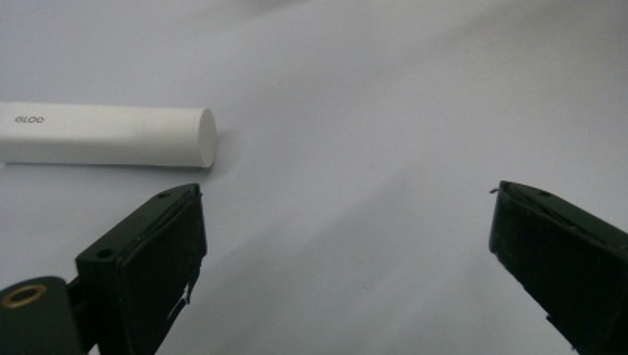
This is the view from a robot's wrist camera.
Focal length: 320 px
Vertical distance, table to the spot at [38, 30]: 0 mm
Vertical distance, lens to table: 127 mm
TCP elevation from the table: 24 mm
